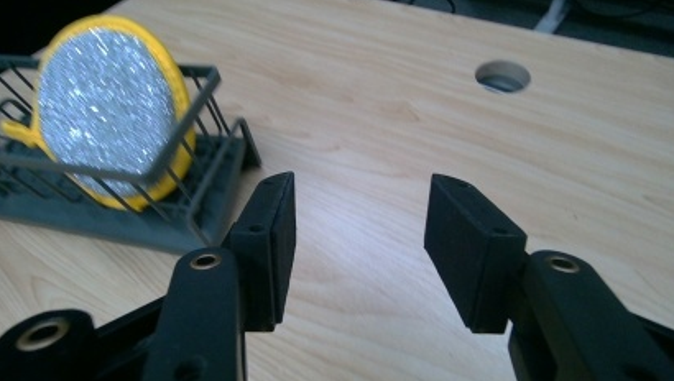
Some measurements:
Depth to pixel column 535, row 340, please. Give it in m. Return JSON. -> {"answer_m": 0.07}
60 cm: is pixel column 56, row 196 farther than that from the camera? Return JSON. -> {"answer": false}
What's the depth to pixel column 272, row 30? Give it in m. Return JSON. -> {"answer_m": 0.44}
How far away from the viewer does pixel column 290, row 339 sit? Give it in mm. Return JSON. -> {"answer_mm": 224}
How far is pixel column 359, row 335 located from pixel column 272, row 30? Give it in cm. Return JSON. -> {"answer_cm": 37}
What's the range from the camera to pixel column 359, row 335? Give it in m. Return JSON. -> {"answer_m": 0.22}
